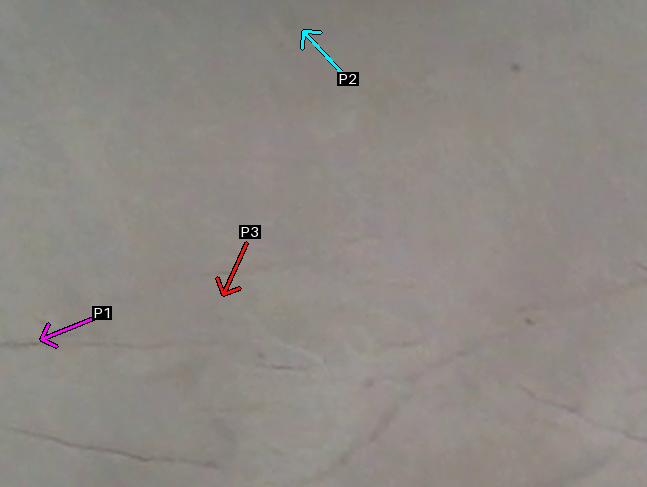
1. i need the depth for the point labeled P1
0.207 m
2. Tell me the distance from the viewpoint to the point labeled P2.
0.221 m
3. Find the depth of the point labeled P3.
0.212 m
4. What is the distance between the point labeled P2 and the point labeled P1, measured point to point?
0.090 m
